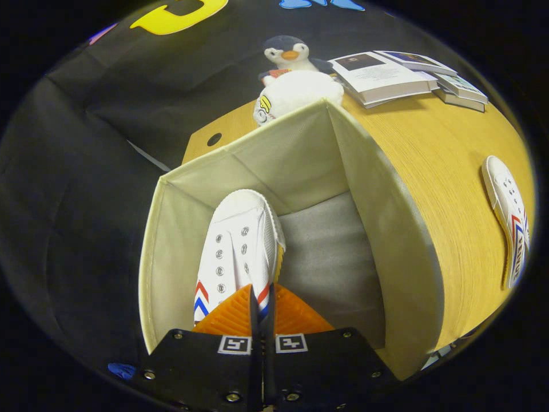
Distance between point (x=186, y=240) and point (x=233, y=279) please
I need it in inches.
3.2
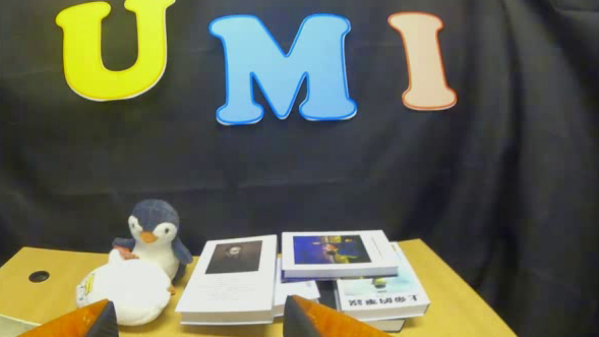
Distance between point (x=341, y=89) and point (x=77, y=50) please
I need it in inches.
27.4
